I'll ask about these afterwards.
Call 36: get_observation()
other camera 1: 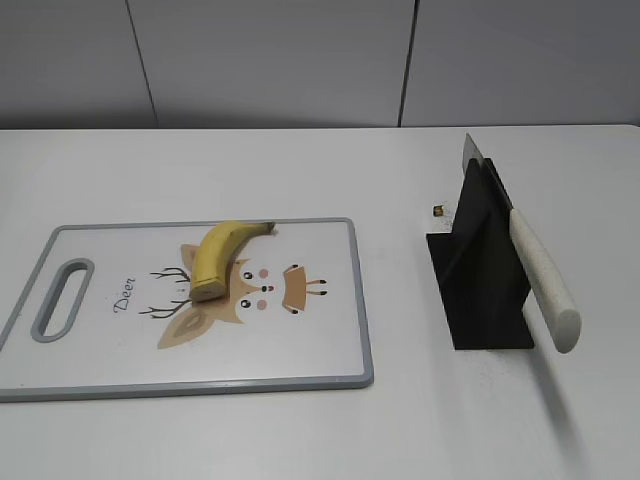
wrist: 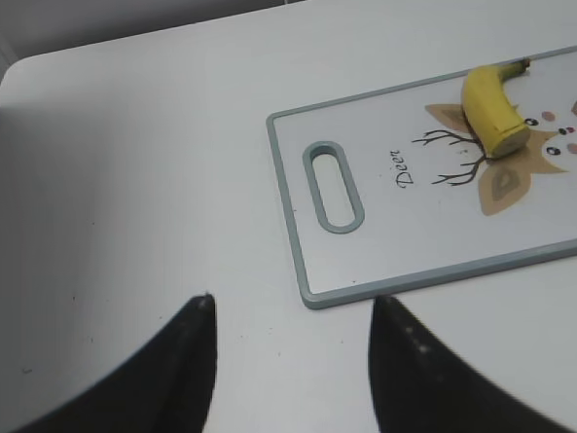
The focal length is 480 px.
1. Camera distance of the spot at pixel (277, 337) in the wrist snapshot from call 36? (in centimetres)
about 35.2 cm
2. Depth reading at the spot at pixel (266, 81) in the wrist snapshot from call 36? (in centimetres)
about 53.2 cm
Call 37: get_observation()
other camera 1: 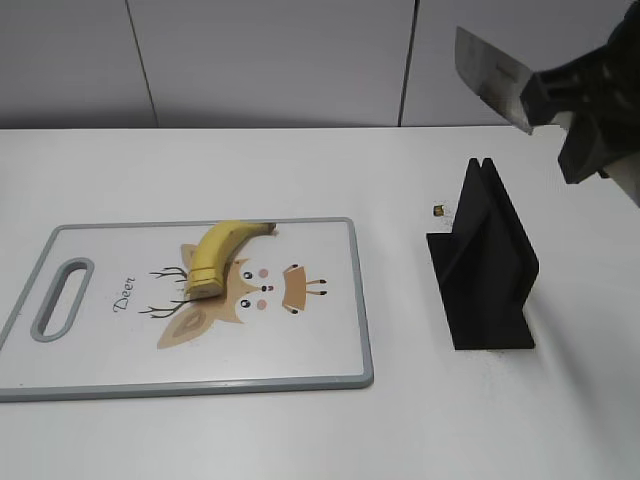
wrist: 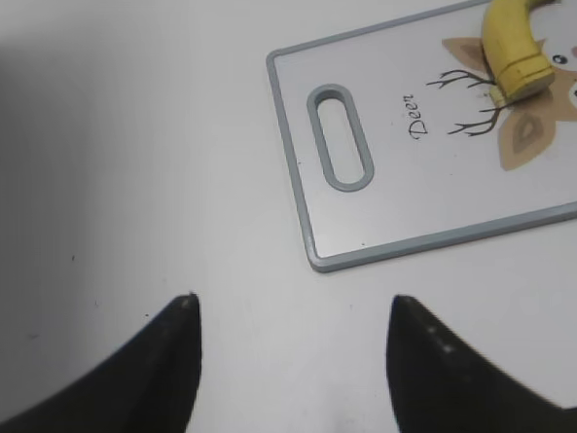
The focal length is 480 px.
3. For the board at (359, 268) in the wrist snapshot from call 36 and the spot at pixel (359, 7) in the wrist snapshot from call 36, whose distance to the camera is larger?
the spot at pixel (359, 7) in the wrist snapshot from call 36
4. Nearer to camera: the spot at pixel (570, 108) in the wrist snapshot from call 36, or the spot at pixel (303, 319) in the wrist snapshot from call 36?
the spot at pixel (303, 319) in the wrist snapshot from call 36
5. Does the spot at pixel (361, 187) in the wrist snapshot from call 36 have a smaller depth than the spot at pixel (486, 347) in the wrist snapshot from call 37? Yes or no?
no
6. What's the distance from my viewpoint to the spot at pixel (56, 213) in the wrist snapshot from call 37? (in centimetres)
about 39.9 cm
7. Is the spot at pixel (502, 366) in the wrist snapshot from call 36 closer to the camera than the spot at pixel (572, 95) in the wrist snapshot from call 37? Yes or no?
yes
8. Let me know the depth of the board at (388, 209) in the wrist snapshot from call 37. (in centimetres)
about 35.8 cm
